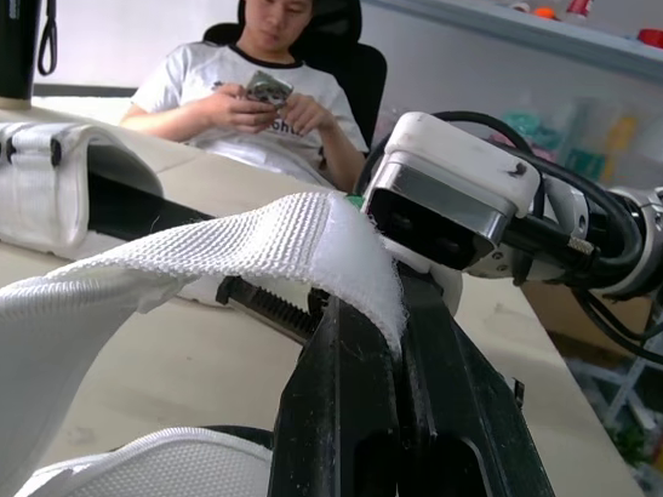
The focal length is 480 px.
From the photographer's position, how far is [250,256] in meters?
0.067

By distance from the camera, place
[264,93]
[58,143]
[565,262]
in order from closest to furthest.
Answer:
[565,262], [58,143], [264,93]

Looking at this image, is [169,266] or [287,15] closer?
[169,266]

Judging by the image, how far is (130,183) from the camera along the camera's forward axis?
35.0 cm

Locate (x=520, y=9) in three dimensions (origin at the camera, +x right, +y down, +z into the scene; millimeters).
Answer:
(507, -643, 1270)

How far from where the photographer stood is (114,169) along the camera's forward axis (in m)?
0.339

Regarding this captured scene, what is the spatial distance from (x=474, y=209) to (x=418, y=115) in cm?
3.3

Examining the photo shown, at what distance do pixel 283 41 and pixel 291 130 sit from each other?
0.203 metres

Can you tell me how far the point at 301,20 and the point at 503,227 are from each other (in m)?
1.064

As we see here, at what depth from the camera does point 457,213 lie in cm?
13.7

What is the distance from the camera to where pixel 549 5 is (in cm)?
127.5

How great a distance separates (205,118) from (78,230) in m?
0.735

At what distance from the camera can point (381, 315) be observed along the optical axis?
0.228 ft

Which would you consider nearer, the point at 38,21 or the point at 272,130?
the point at 38,21

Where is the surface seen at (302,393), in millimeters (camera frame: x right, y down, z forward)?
(-4, 19, 63)

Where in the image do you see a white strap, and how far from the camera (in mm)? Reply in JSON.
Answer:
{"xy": [187, 261], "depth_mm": 69}

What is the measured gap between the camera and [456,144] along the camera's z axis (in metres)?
0.140

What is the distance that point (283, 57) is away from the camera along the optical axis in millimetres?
1133
